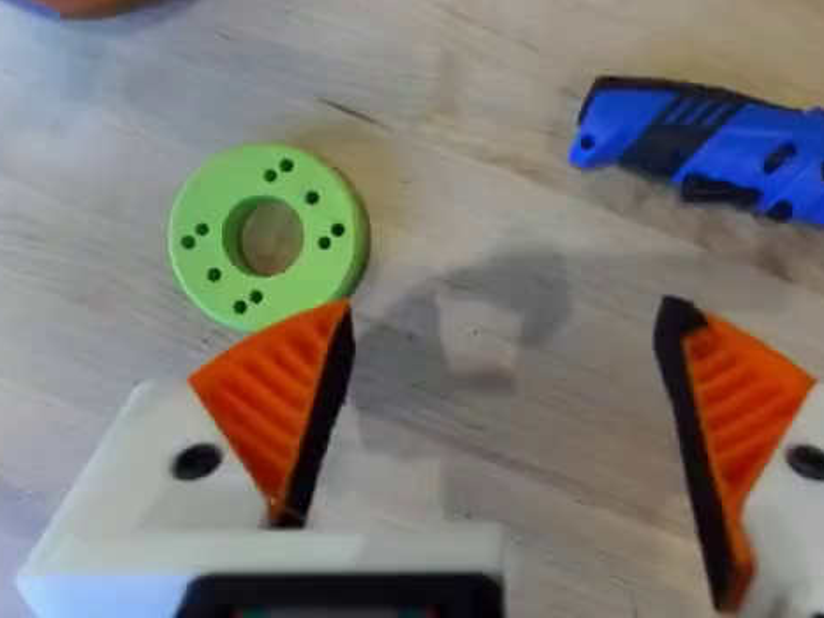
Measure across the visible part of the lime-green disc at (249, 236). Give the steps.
Real span ~ 9.0 cm
Edges: (173, 265), (356, 196)
Span in the image = sqrt((356 - 173)**2 + (265 - 196)**2) = 196 px
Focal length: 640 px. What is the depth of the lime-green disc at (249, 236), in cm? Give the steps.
Depth = focal length * real span / span in the image = 640 * 9.0 / 196 = 29.4 cm
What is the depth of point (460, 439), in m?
0.316
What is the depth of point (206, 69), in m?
0.318
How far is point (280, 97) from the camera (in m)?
0.318
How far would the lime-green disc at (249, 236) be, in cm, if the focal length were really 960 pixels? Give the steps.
Depth = focal length * real span / span in the image = 960 * 9.0 / 196 = 44.1 cm
